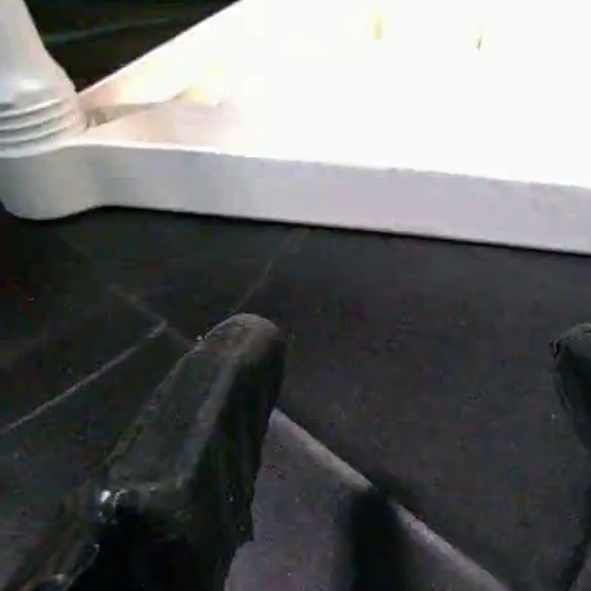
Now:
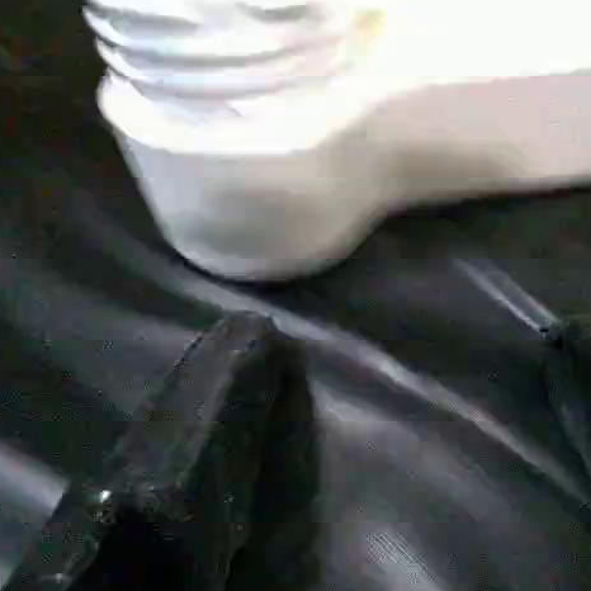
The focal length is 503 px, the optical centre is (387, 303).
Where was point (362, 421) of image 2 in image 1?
out of view
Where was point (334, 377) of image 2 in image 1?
out of view
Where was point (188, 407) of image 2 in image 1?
on the gripper
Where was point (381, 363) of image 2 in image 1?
out of view
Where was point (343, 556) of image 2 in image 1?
out of view
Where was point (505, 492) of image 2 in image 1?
out of view
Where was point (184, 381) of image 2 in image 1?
on the gripper
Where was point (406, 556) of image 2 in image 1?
out of view
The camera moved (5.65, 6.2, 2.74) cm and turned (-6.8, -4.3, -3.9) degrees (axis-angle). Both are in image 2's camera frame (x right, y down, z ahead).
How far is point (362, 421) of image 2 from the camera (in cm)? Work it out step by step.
Match in image 1: out of view, so can't triangulate
Depth by eye ≈ 10.8 cm
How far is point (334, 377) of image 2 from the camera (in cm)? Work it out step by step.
Match in image 1: out of view, so can't triangulate
Depth by eye ≈ 11.1 cm
